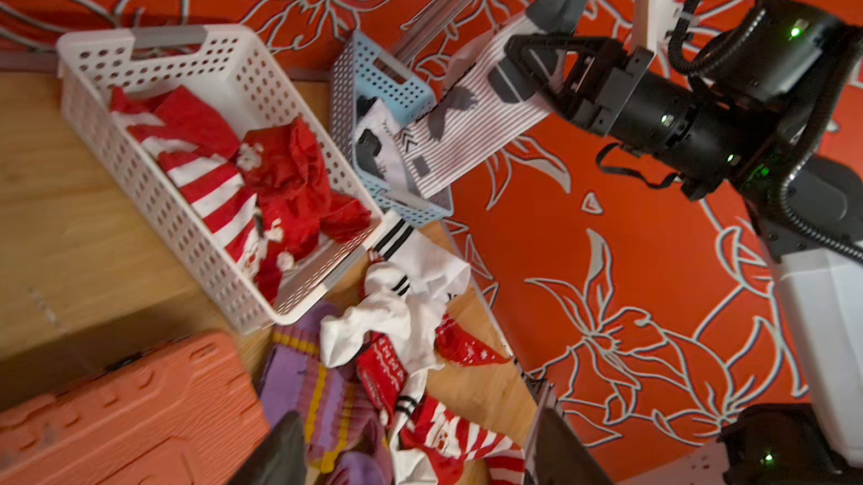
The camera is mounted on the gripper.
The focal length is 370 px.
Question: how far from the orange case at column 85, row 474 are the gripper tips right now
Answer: about 0.271 m

